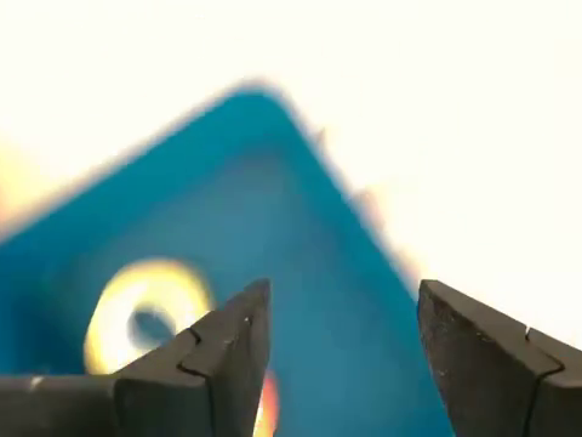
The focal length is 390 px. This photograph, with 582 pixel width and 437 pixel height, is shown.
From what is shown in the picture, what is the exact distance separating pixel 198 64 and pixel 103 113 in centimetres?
6.6

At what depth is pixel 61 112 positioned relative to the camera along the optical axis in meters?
0.247

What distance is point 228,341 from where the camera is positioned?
7.0 cm

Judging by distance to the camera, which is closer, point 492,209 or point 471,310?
point 471,310

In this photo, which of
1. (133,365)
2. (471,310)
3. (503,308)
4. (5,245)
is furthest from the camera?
(503,308)

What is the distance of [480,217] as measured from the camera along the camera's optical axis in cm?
24.5

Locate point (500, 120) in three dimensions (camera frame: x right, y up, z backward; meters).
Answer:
(0.133, 0.062, -0.245)

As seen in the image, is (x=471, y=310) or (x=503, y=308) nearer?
(x=471, y=310)

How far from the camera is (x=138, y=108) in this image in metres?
0.246

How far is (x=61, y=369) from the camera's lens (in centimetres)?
22.5

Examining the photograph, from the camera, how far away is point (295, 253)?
24.6 centimetres

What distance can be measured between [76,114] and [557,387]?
27.2cm

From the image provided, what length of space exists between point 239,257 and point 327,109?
10.7 cm

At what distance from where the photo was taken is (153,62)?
0.246 meters

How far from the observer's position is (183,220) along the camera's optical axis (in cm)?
24.7

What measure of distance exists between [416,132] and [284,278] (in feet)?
0.405

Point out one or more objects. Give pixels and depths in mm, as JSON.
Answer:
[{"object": "yellow tape roll", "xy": [146, 318], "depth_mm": 239}]

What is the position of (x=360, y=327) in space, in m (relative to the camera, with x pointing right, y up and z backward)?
(0.044, -0.068, -0.246)
